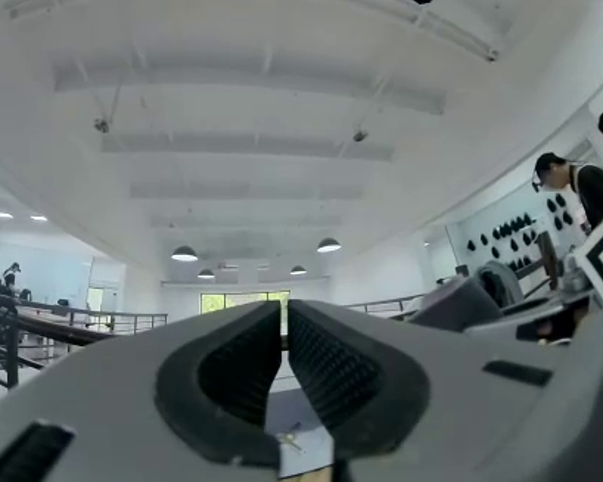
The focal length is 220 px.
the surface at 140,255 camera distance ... 502.4 cm
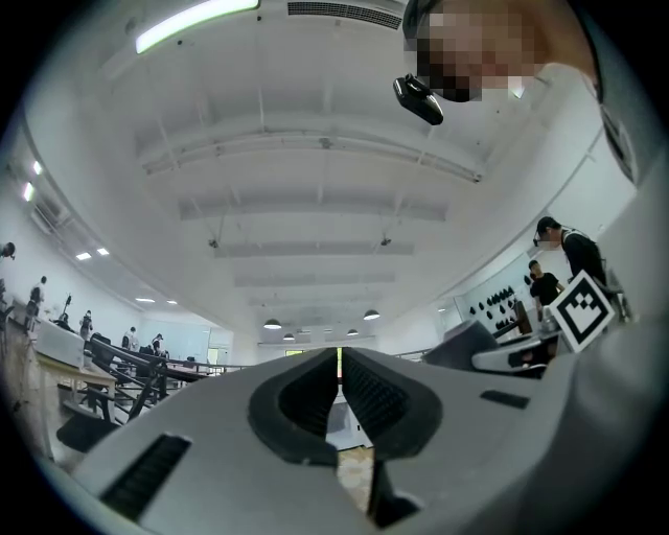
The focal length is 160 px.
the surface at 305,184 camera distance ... 243.4 cm
